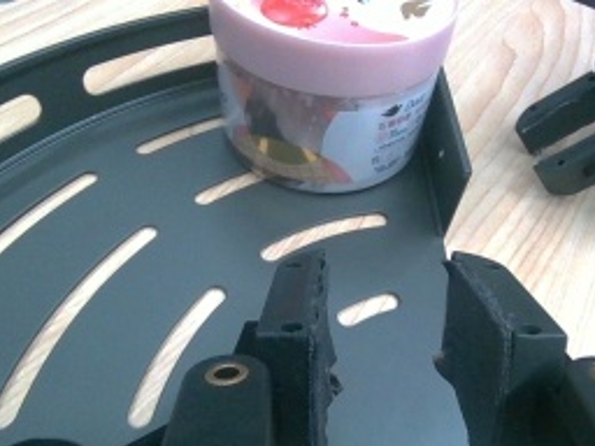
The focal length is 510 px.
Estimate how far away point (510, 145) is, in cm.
25.9
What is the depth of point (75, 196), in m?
0.205
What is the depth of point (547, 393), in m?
0.078
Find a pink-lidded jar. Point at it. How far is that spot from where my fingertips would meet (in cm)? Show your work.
Where the fingertips would meet: pixel (384, 312), depth: about 11.4 cm
Pink-lidded jar: pixel (328, 63), depth: about 16.8 cm
Ahead = object depth - fingertip depth = 16.8 - 11.4 = 5.4 cm
Right of the fingertips: about -1.4 cm
Down from the fingertips: about -7.9 cm
Total distance = sqrt(ahead^2 + right^2 + down^2) = sqrt(5.4^2 + (-1.4)^2 + (-7.9)^2) = 9.7 cm
